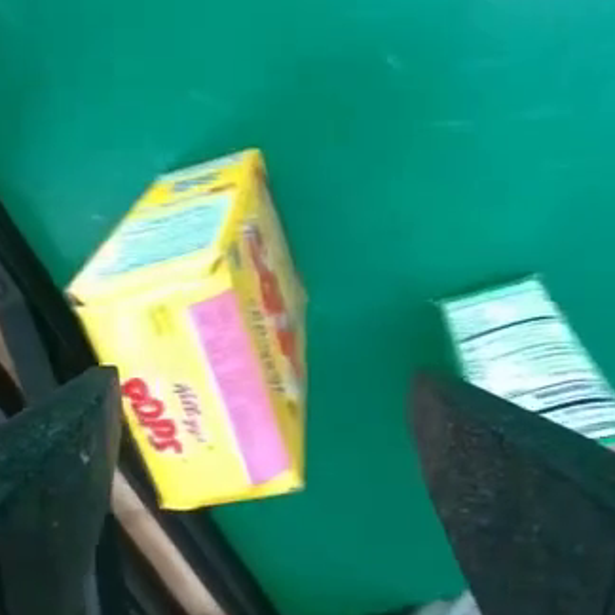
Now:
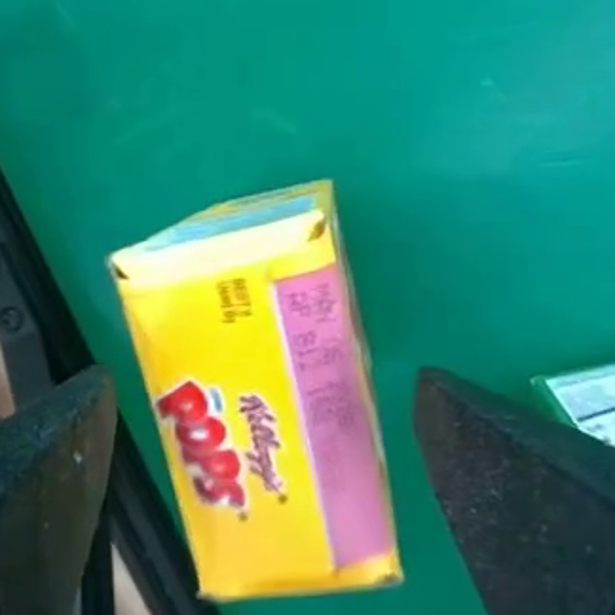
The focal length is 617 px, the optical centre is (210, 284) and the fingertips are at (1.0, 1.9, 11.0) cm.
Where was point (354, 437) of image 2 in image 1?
[257, 401]
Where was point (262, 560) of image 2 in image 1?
[202, 487]
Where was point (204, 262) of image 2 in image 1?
[137, 293]
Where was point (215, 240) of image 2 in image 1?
[144, 272]
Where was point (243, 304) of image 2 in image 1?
[168, 323]
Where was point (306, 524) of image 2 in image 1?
[228, 461]
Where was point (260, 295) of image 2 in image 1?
[179, 316]
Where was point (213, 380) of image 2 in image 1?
[152, 374]
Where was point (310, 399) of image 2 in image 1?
[222, 381]
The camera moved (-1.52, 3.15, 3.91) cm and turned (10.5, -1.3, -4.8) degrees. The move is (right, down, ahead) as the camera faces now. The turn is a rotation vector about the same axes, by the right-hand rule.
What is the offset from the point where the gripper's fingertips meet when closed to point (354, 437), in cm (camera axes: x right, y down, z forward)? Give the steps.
Match in image 1: (257, 401)
Lens distortion: small
Corrected for the turn = (257, 401) rotated by (-10.5, 1.3, 4.8) degrees = (259, 528)
Shift in x = 259 - 354 = -95 px
Pixels from centre = 259 - 210 = 49 px
Depth = (focal length * move right - pixels from centre * move ahead) / shift = (617 * (-1.52) - 49 * 3.91) / (-95) = (-937.84 - 191.59) / (-95) = -1129.43 / (-95) = 11.9 cm
Right of the camera = (x - centre x) * depth / focal length = (354 - 210) * 11.9 / 617 = 2.8 cm
Down from the camera = (y - centre y) * depth / focal length = (437 - 284) * 11.9 / 617 = 3.0 cm
Offset = (right, down, depth) - fingertips = (2.8, 3.0, 11.9) - (1.0, 1.9, 11.0) = (1.8, 1.1, 0.9) cm
Is that point where the fingertips would close? maybe
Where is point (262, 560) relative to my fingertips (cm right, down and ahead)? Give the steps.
Match in image 1: (202, 487)
Lens distortion: small
Corrected for the turn = (202, 487) rotated by (-10.5, 1.3, 4.8) degrees = (193, 621)
Shift in x = 193 - 262 = -69 px
Pixels from centre = 193 - 210 = -17 px
Depth = (focal length * move right - pixels from centre * move ahead) / shift = (617 * (-1.52) - (-17) * 3.91) / (-69) = (-937.84 - (-66.47)) / (-69) = -871.37 / (-69) = 12.6 cm
Right of the camera = (x - centre x) * depth / focal length = (262 - 210) * 12.6 / 617 = 1.1 cm
Down from the camera = (y - centre y) * depth / focal length = (560 - 284) * 12.6 / 617 = 5.6 cm
Offset = (right, down, depth) - fingertips = (1.1, 5.6, 12.6) - (1.0, 1.9, 11.0) = (0.1, 3.7, 1.6) cm
Is that point where the fingertips would close? no
